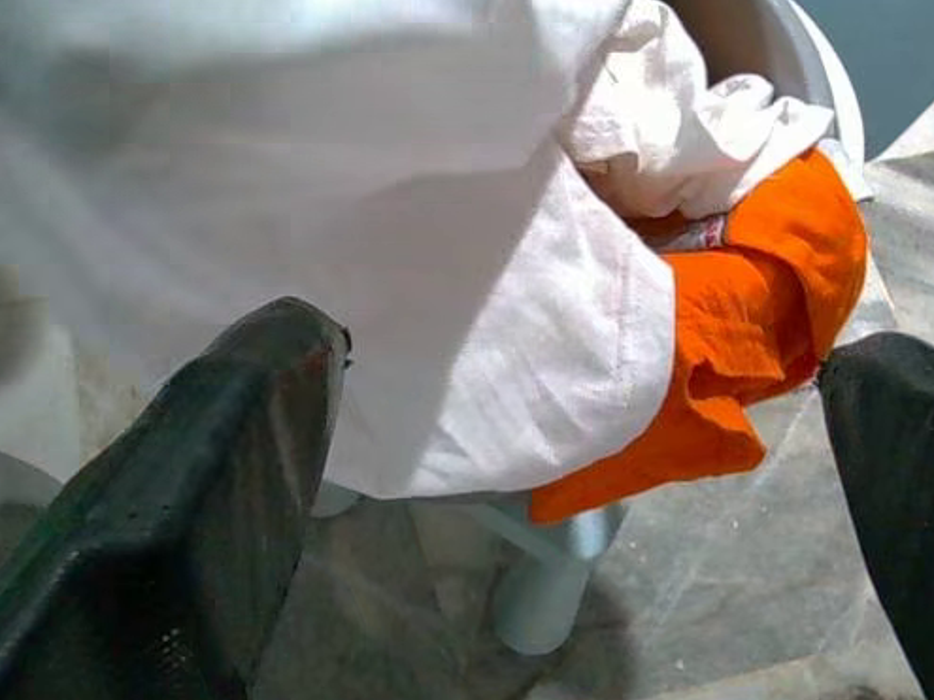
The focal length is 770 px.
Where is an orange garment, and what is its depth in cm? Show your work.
Pixel: (765, 302)
Opposite edges: (643, 489), (827, 162)
Apparent span = sqrt((827 - 643)^2 + (489 - 162)^2) = 375 px
Actual span ≈ 15.2 cm
Depth = focal length * actual span / apparent span = 770 * 15.2 / 375 = 31.2 cm
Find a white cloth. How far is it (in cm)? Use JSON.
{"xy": [665, 142], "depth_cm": 31.7}
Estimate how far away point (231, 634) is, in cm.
6.8
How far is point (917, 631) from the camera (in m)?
0.079
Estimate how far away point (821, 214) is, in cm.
29.3
